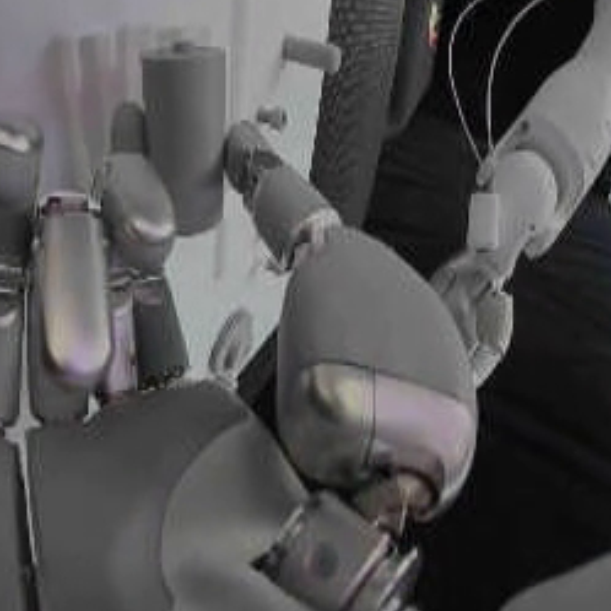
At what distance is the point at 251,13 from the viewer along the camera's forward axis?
16.9cm

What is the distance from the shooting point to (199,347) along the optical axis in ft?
0.917

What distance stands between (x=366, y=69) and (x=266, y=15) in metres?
0.324

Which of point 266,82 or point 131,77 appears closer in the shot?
point 131,77

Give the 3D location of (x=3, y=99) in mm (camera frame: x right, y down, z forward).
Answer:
(-101, -52, 69)

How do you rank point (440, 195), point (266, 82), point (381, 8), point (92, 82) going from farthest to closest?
1. point (440, 195)
2. point (381, 8)
3. point (266, 82)
4. point (92, 82)

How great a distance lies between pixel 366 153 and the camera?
626 mm

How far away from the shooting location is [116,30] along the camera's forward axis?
0.097 metres

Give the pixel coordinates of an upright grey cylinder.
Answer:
[180,126]

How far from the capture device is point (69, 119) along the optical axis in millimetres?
96

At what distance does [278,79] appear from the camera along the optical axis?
22.7 cm

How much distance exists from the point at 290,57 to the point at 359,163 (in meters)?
0.405

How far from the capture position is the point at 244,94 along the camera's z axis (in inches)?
7.59

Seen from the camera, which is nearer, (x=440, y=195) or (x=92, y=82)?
(x=92, y=82)

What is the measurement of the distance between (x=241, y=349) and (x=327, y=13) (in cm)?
27.7

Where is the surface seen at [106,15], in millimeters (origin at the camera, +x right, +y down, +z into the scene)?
(-74, -91, 90)

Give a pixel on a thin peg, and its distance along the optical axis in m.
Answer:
[310, 52], 0.199 m

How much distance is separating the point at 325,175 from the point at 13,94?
387mm

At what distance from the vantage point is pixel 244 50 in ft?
0.575
